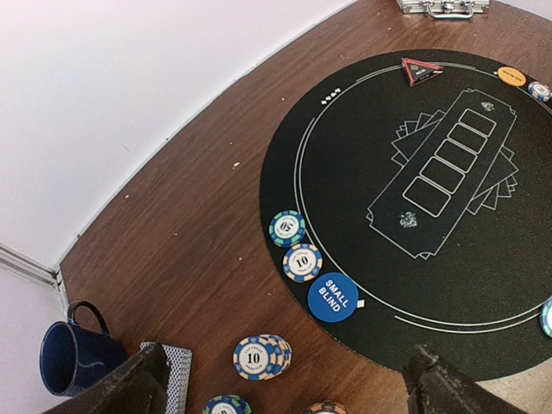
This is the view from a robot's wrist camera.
Q1. Is the blue disc at pixel (333, 295)'s width bigger than 9 cm?
A) No B) Yes
A1. A

Q2. hey which is further back, the triangle at pixel (421, 70) or the blue disc at pixel (333, 295)
A) the triangle B) the blue disc
A2. A

